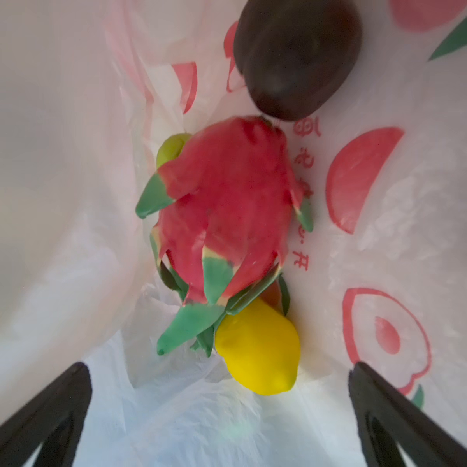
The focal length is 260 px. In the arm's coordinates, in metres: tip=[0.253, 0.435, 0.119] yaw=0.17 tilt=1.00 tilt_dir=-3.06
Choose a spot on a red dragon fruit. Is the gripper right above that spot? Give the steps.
Red dragon fruit: at (225, 193)
Where the gripper would land: (379, 283)
Error right in the image ≈ -0.059 m
Error up in the image ≈ 0.045 m
Image right, in the arm's axes = (cos(yaw), sin(yaw)) = (cos(0.17), sin(0.17)) = (0.986, 0.169)
Image up, in the arm's axes = (-sin(yaw), cos(yaw)) = (-0.169, 0.986)
Move = error right × image right + error up × image up = -0.059 × (0.986, 0.169) + 0.045 × (-0.169, 0.986) = (-0.066, 0.034) m
New position = tip + move = (0.253, 0.435) + (-0.066, 0.034) = (0.187, 0.469) m
Distance to move = √((-0.066)² + 0.034²) = 0.074 m
Lined up (within 0.02 m)? 0.074 ≥ 0.02, so no
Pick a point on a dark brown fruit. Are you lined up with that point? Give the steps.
Dark brown fruit: at (298, 39)
Where the gripper would land: (379, 283)
Error right in the image ≈ -0.043 m
Error up in the image ≈ 0.113 m
Image right, in the arm's axes = (cos(yaw), sin(yaw)) = (cos(0.17), sin(0.17)) = (0.986, 0.169)
Image up, in the arm's axes = (-sin(yaw), cos(yaw)) = (-0.169, 0.986)
Move = error right × image right + error up × image up = -0.043 × (0.986, 0.169) + 0.113 × (-0.169, 0.986) = (-0.061, 0.104) m
New position = tip + move = (0.253, 0.435) + (-0.061, 0.104) = (0.192, 0.539) m
Distance to move = √((-0.061)² + 0.104²) = 0.121 m
Lined up (within 0.02 m)? 0.121 ≥ 0.02, so no
